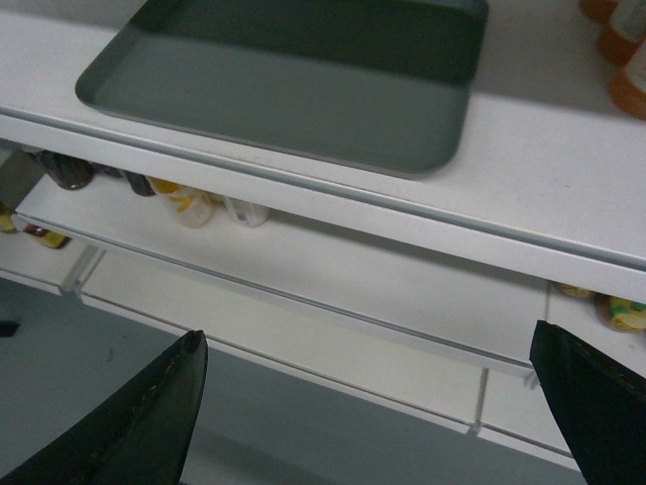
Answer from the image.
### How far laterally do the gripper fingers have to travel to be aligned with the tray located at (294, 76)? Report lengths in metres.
0.046 m left

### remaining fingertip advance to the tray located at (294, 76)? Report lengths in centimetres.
33.0 cm

